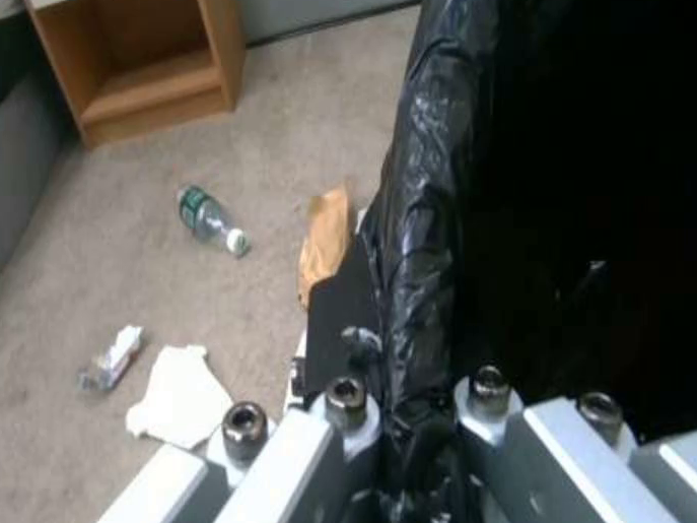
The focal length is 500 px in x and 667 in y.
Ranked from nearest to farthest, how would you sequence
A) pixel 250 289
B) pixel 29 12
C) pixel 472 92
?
pixel 472 92 → pixel 250 289 → pixel 29 12

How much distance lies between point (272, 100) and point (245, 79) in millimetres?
148

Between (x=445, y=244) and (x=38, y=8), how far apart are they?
3.986 ft

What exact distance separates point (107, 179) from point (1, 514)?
63.5 cm

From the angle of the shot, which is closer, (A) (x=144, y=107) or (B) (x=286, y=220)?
(B) (x=286, y=220)

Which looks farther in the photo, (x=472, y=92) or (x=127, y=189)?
(x=127, y=189)

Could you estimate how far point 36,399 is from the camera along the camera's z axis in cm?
71.5

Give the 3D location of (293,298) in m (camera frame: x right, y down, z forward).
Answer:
(-0.085, 0.043, 0.761)

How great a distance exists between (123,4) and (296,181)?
28.56 inches

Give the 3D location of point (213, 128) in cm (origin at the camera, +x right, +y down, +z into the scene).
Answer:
(-31.8, -23.3, 115.0)

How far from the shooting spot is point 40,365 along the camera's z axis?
2.496 feet

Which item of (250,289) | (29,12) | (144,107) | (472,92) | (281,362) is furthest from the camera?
(144,107)

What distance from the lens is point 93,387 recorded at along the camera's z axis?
2.289 feet

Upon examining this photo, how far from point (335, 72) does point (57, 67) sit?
2.116ft

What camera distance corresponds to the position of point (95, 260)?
2.998 feet

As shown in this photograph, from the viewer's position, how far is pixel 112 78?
4.224 feet

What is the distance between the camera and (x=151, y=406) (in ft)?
2.16

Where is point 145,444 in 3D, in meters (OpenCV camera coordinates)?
(-0.268, 0.181, 0.633)

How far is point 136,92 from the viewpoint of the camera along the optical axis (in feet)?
3.95

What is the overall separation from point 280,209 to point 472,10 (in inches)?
31.60

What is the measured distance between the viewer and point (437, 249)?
0.11 metres

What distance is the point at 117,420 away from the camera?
2.180 feet

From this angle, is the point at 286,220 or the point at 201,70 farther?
the point at 201,70
